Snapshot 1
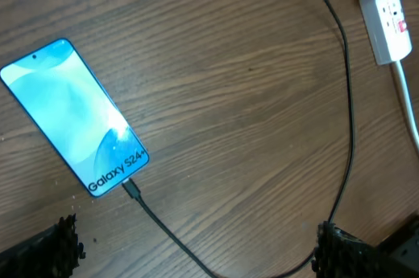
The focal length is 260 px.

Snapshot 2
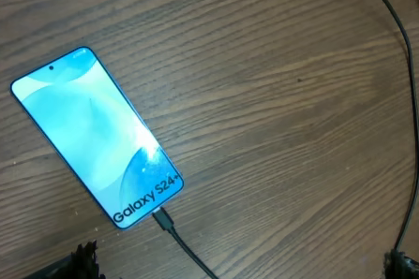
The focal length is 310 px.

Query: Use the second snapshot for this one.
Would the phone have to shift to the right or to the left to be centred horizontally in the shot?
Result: Right.
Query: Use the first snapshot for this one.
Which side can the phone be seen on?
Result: Left.
